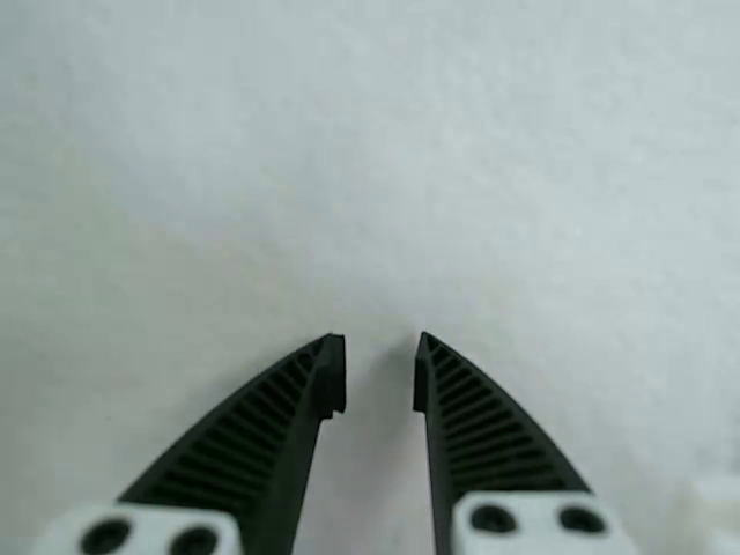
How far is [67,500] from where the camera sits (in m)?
0.14

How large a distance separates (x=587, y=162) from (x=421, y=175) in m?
0.04

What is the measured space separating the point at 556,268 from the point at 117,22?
12.0 cm

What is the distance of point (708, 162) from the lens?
0.419 feet

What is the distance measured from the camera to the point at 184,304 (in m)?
0.13

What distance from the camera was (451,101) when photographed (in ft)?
0.41

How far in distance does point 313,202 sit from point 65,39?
68 millimetres

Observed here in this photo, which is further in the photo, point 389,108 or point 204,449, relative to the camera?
point 389,108

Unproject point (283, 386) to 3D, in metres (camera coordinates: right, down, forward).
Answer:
(-0.018, 0.023, 0.109)

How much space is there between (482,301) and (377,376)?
33mm

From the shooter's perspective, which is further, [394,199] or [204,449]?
[394,199]

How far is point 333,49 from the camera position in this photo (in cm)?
12.3

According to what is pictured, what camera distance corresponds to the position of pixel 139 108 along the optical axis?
0.407 ft

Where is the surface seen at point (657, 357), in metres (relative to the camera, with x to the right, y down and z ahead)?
(0.074, 0.021, 0.135)

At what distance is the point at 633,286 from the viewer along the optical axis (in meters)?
0.13

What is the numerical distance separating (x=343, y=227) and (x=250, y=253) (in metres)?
0.02

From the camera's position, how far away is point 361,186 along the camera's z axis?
0.13 meters

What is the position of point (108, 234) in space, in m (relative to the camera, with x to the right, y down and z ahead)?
(-0.064, -0.010, 0.128)

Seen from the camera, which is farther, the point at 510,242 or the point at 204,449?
the point at 510,242

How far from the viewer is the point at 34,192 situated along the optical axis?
126 mm
